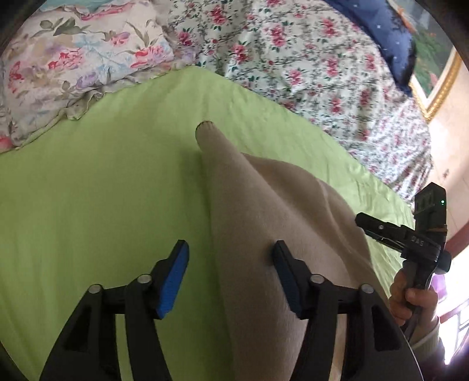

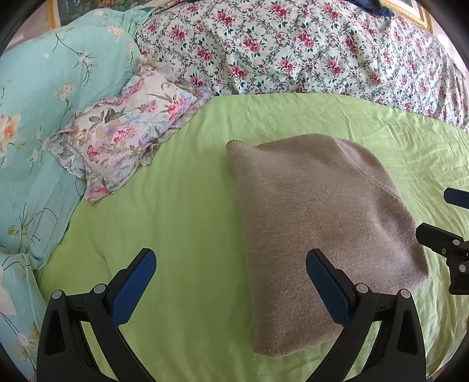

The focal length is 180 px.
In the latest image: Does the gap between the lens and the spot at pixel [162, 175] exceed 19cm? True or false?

True.

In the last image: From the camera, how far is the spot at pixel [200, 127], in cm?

42.0cm.

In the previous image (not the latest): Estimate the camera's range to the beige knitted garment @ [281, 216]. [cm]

15.7cm.

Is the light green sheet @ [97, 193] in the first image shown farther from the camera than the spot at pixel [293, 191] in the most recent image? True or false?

False.

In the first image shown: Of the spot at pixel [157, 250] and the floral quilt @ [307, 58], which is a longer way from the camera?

The floral quilt @ [307, 58].

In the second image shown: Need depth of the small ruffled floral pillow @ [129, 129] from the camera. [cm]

35.8cm.

